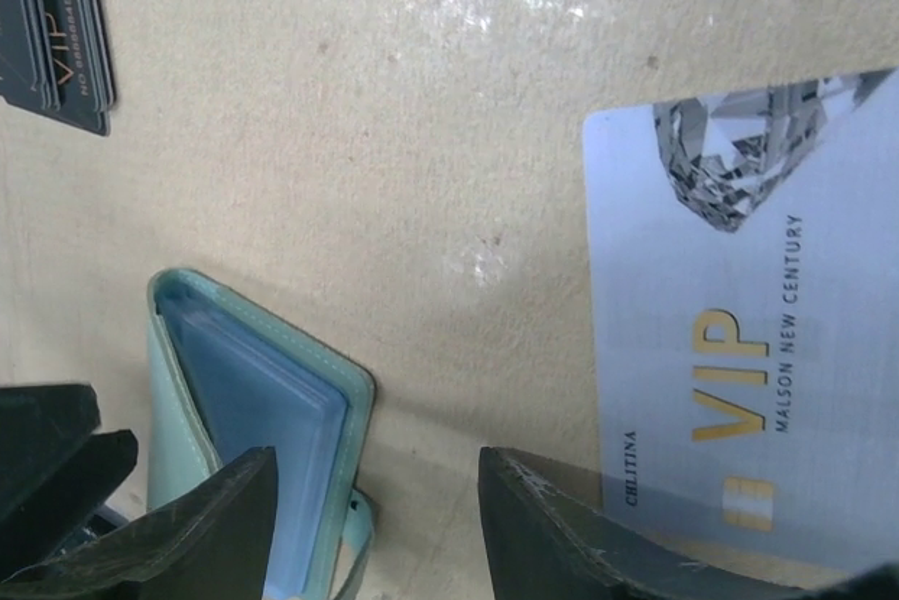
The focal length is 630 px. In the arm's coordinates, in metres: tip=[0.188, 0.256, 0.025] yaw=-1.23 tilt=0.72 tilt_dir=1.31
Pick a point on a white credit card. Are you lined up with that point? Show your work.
White credit card: pixel (786, 195)
Where the gripper would land if it went straight down: (418, 432)
Error right in the image ≈ 0.067 m
Error up in the image ≈ 0.067 m
Image right, in the arm's axes = (cos(yaw), sin(yaw)) = (cos(-1.23), sin(-1.23)) = (0.334, -0.942)
Image up, in the arm's axes = (-sin(yaw), cos(yaw)) = (0.942, 0.334)
Move = error right × image right + error up × image up = 0.067 × (0.334, -0.942) + 0.067 × (0.942, 0.334) = (0.085, -0.041) m
Goal = tip + move = (0.188, 0.256) + (0.085, -0.041) = (0.273, 0.215) m
Length of the move = √(0.085² + (-0.041)²) = 0.094 m
Lined up (within 0.02 m)? 0.094 ≥ 0.02, so no
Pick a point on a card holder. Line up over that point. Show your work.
Card holder: pixel (255, 389)
Where the gripper would land if it went straight down: (418, 432)
Error right in the image ≈ -0.045 m
Error up in the image ≈ 0.004 m
Image right, in the arm's axes = (cos(yaw), sin(yaw)) = (cos(-1.23), sin(-1.23)) = (0.334, -0.942)
Image up, in the arm's axes = (-sin(yaw), cos(yaw)) = (0.942, 0.334)
Move = error right × image right + error up × image up = -0.045 × (0.334, -0.942) + 0.004 × (0.942, 0.334) = (-0.011, 0.044) m
Goal = tip + move = (0.188, 0.256) + (-0.011, 0.044) = (0.177, 0.300) m
Length of the move = √((-0.011)² + 0.044²) = 0.045 m
Lined up before moving (within 0.02 m)? 0.045 ≥ 0.02, so no
